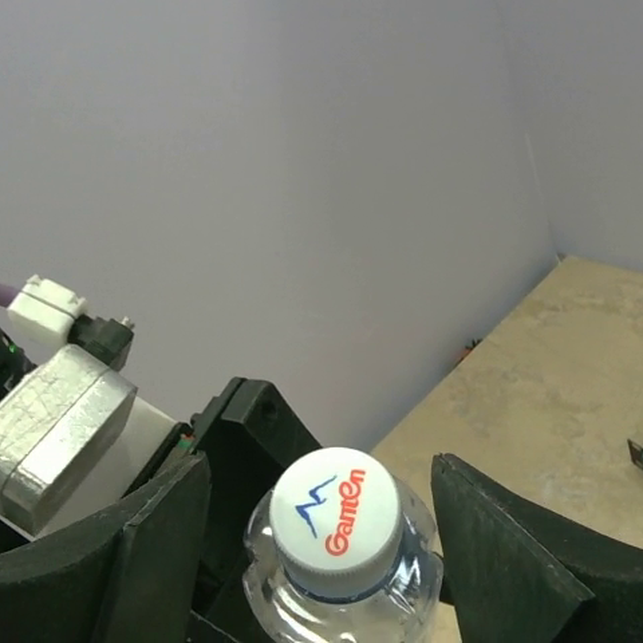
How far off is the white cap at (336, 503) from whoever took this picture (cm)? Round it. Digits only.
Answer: 14
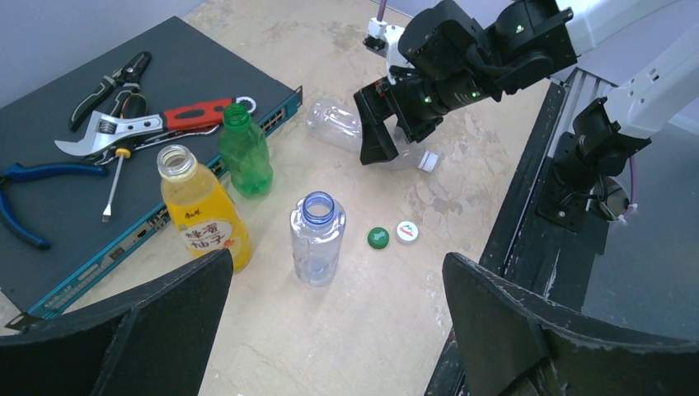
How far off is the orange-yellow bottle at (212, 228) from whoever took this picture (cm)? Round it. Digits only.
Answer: 37
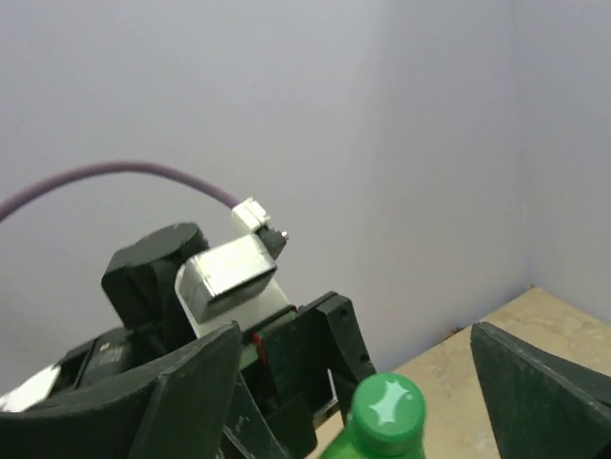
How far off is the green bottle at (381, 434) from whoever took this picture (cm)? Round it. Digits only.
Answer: 16
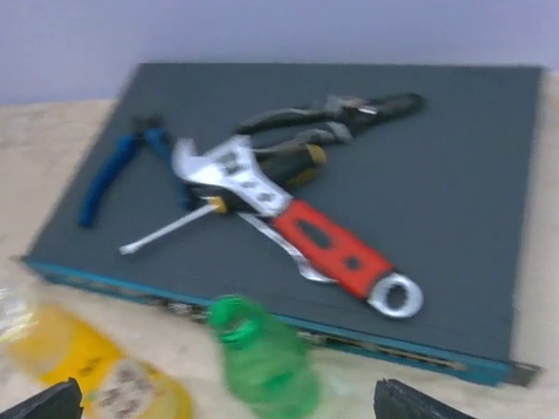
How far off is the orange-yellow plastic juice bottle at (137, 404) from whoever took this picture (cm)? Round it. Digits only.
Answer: 34
